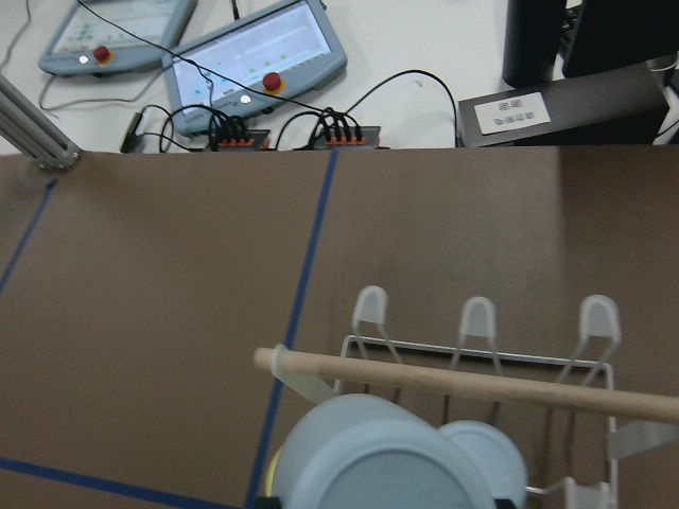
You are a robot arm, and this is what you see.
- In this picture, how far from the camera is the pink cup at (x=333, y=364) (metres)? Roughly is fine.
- I can't find the pink cup in this picture.
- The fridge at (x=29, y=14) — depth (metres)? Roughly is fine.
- I'd need a view that shows the fridge, and this one doesn't.
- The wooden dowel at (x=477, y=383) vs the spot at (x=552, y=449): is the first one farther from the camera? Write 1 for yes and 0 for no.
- 0
